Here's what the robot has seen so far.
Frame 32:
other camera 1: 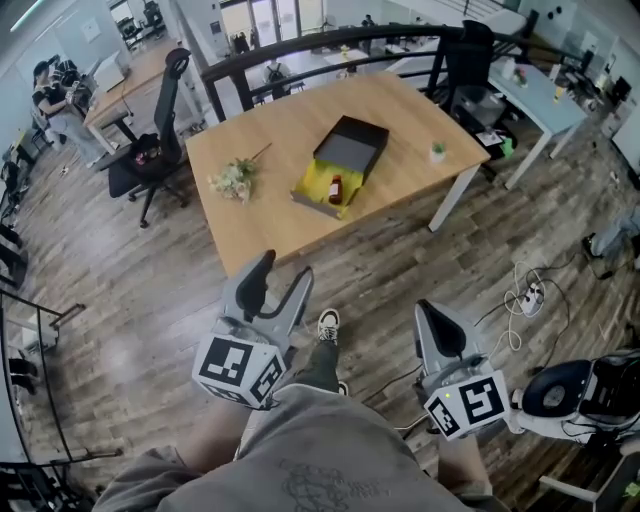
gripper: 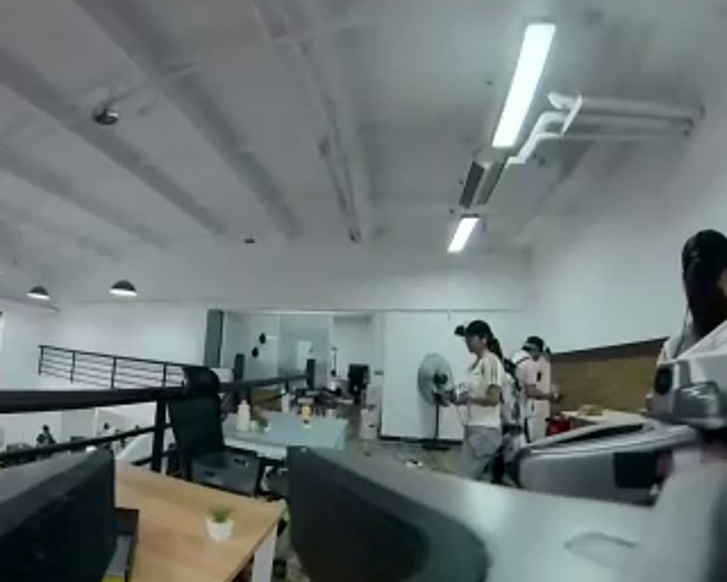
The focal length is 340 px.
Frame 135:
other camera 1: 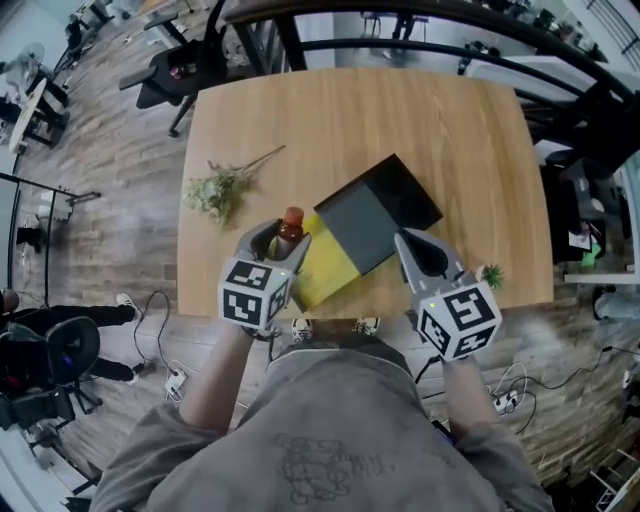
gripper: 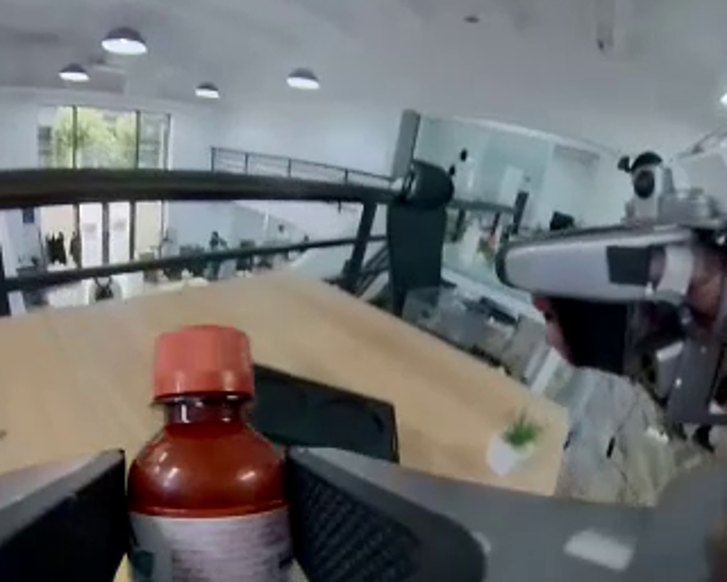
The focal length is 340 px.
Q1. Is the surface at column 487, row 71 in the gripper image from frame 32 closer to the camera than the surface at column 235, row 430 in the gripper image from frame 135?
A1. no

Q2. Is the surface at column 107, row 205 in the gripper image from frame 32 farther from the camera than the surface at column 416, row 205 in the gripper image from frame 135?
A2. yes

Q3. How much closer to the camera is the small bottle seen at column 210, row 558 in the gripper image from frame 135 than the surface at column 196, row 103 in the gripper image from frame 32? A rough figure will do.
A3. 276 centimeters

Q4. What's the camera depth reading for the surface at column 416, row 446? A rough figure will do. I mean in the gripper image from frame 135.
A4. roughly 50 centimeters

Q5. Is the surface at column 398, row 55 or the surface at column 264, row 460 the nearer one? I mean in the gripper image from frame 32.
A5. the surface at column 264, row 460

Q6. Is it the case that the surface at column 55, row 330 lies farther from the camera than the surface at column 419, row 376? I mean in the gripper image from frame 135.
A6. no

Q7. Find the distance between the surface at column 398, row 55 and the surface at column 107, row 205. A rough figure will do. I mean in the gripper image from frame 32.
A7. roughly 471 centimeters

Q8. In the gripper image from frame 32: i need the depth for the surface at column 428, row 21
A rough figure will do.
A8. roughly 228 centimeters

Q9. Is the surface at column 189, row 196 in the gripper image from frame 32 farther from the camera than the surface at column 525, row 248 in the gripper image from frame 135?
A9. yes

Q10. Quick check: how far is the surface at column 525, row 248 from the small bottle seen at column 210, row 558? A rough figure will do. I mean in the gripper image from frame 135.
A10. roughly 20 centimeters

